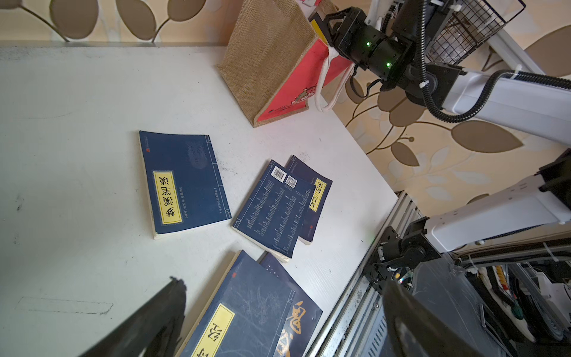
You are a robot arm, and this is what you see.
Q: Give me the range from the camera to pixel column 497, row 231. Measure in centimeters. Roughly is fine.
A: 36 cm
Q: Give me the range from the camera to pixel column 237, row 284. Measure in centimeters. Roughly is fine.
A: 32 cm
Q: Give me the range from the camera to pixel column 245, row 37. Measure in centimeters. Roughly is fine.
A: 47 cm
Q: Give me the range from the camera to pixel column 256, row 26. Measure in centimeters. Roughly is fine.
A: 44 cm
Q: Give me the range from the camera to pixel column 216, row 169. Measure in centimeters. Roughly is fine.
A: 41 cm
